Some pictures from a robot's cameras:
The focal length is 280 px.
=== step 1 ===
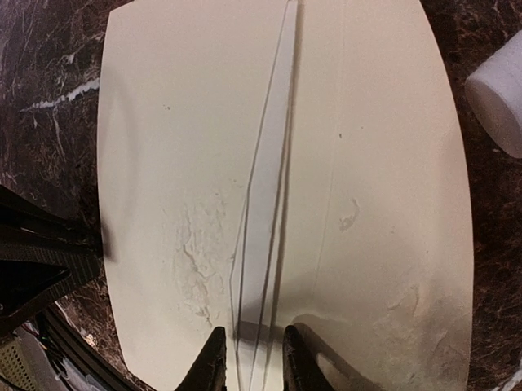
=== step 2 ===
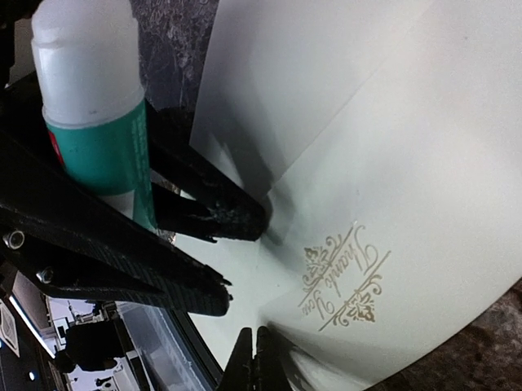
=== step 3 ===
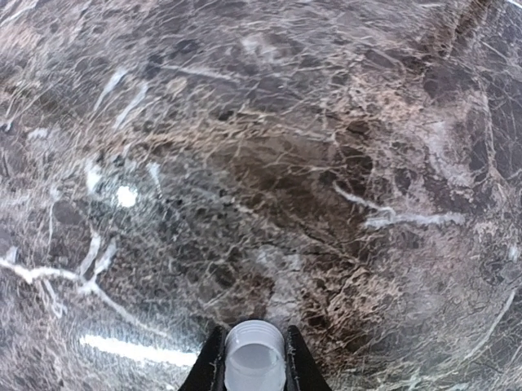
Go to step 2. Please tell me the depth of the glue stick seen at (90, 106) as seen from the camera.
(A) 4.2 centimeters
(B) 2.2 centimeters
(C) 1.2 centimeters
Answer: (A)
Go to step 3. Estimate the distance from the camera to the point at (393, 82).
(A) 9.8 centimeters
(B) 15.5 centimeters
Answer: (A)
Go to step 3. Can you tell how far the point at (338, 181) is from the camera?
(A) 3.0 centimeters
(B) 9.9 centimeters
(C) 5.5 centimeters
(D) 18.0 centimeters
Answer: (B)
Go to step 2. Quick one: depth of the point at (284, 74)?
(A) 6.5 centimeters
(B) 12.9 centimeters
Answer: (A)
